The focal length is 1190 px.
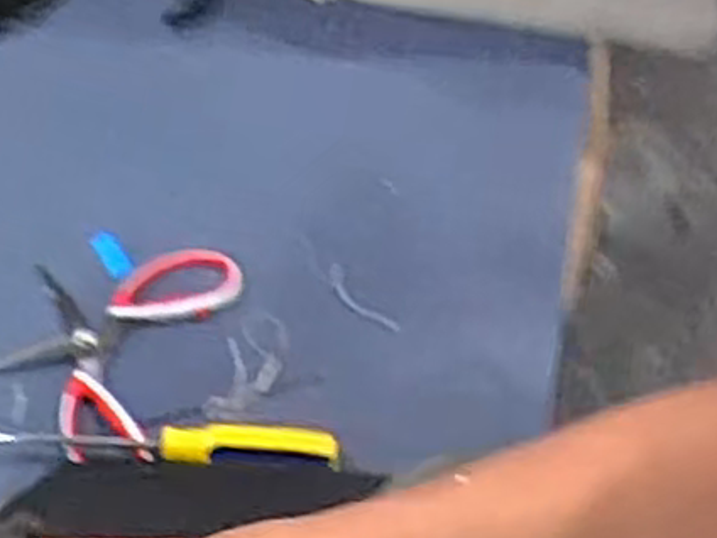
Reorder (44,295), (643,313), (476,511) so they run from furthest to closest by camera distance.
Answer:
(643,313), (44,295), (476,511)

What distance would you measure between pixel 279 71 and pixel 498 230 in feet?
0.687

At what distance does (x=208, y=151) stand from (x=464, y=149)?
199 mm

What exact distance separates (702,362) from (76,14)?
110.2cm

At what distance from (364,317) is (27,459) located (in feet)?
0.843

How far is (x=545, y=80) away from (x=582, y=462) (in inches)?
23.96

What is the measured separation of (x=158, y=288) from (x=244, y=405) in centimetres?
10.9

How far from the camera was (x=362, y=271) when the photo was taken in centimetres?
87.1

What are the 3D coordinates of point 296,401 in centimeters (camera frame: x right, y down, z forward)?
(-4.3, 9.2, 81.8)

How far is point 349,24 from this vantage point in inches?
37.28

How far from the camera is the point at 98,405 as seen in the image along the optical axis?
0.789 metres

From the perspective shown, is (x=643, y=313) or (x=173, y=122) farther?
(x=643, y=313)

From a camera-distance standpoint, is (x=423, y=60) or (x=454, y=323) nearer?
(x=454, y=323)

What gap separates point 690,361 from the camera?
5.659 ft

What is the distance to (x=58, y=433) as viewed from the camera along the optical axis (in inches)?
30.85

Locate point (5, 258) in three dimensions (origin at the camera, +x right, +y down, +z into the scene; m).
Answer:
(-0.255, -0.008, 0.842)

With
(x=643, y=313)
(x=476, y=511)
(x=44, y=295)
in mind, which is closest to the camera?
(x=476, y=511)

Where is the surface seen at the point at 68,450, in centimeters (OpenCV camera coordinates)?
(-18.8, 11.8, 75.3)

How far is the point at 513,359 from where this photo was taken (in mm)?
866

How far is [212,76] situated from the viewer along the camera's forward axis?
92.5 cm

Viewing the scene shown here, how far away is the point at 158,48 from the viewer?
0.936m

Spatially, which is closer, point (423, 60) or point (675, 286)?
point (423, 60)

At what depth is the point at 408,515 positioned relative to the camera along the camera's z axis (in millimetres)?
378
